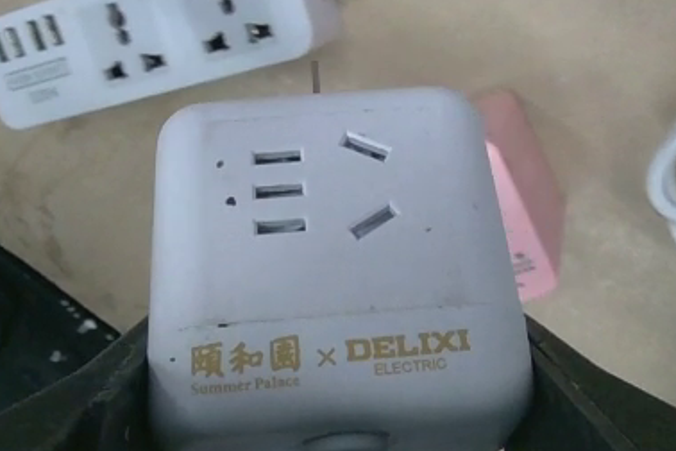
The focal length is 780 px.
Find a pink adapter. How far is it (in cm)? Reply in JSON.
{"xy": [528, 192], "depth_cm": 26.4}
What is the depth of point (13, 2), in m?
0.359
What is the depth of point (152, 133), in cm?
36.1
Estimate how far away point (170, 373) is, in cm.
10.7
